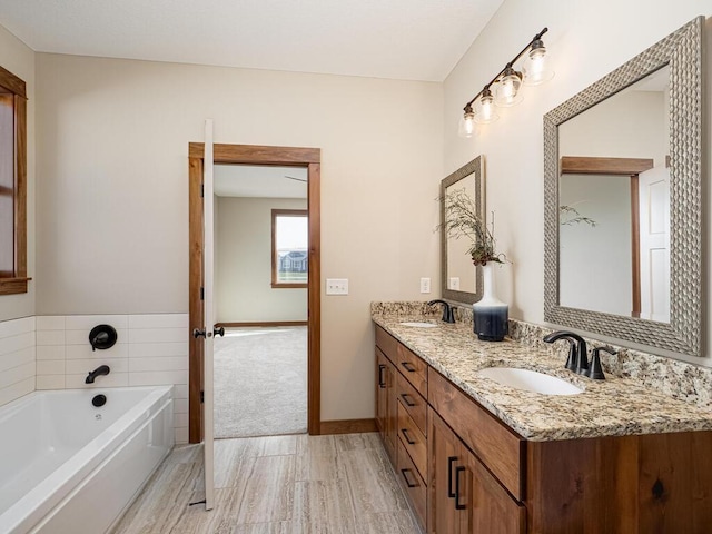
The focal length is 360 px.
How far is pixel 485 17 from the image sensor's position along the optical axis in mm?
2100

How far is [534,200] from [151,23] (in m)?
2.42

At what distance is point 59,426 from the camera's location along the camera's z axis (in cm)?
236

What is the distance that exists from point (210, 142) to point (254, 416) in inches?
87.5

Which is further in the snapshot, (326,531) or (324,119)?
(324,119)

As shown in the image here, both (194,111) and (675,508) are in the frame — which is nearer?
(675,508)

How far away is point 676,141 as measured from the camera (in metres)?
1.05

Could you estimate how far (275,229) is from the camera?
7141 millimetres

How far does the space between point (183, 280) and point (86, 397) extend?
1.00 m

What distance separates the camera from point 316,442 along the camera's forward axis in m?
2.61

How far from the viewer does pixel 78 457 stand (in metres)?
1.59

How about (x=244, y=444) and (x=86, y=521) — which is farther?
(x=244, y=444)

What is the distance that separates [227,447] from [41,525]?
51.1 inches

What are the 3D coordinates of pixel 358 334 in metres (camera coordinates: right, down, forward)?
(0.02, 0.52, 2.78)

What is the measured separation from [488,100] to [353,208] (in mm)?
1186

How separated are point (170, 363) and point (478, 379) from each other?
224cm

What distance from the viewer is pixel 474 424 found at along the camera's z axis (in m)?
1.12

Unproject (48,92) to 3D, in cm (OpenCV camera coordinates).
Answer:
(-211, -119, 247)

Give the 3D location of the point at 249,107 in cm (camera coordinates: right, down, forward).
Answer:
(-78, -118, 266)

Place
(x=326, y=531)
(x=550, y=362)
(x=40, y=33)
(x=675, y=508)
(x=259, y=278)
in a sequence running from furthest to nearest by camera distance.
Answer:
(x=259, y=278) > (x=40, y=33) > (x=326, y=531) > (x=550, y=362) > (x=675, y=508)

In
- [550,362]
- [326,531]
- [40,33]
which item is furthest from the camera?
[40,33]

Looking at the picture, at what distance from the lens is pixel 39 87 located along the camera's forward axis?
8.09 ft

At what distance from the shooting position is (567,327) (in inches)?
58.9
